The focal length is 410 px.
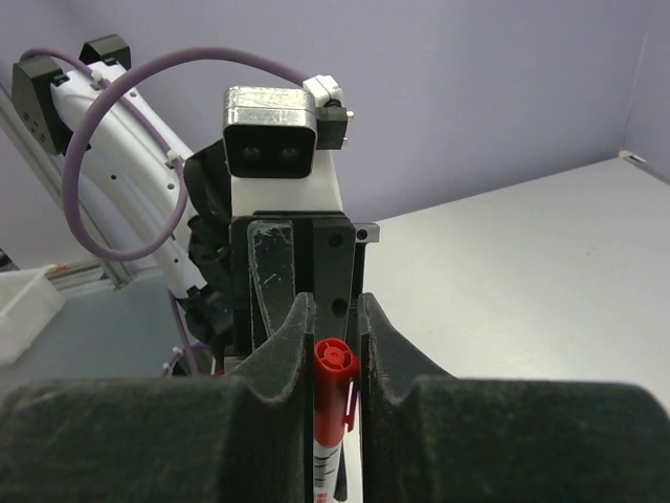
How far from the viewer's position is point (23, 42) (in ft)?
1.82

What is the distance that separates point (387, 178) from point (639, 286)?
434 millimetres

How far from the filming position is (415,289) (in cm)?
62.5

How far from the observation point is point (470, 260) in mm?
651

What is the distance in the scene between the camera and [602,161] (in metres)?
0.79

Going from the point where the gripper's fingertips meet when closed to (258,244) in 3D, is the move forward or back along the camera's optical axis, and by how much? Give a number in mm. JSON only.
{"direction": "forward", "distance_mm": 45}

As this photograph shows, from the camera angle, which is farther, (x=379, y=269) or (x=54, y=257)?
(x=54, y=257)

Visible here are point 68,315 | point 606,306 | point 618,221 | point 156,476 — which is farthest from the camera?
point 68,315

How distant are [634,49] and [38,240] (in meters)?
1.14

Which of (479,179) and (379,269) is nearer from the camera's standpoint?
(379,269)

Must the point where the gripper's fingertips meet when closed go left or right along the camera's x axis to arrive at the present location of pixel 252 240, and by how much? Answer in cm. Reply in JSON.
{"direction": "left", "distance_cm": 4.1}

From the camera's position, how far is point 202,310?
47.7 centimetres

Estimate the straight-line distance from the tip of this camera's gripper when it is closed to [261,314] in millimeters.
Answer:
63

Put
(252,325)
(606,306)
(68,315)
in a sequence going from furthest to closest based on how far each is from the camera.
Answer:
(68,315), (606,306), (252,325)

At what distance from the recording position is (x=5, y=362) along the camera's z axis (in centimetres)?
67.5

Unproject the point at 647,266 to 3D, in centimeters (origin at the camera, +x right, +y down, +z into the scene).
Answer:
(42.6, 1.3, 56.6)

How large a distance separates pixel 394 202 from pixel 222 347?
452 millimetres

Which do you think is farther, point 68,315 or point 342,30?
point 68,315

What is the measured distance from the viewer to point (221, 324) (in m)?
0.48

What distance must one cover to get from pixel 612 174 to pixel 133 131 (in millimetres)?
794

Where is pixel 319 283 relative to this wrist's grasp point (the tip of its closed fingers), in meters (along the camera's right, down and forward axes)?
(-0.010, -0.003, 0.049)

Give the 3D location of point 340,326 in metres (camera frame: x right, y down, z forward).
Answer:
(-0.001, 0.033, 0.196)

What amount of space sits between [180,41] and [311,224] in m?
0.53

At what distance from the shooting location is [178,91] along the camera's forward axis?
630mm

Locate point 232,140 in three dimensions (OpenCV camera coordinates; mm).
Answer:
(-49, -52, 183)

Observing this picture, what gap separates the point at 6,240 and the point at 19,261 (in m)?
0.05

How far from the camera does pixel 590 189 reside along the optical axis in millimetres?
733
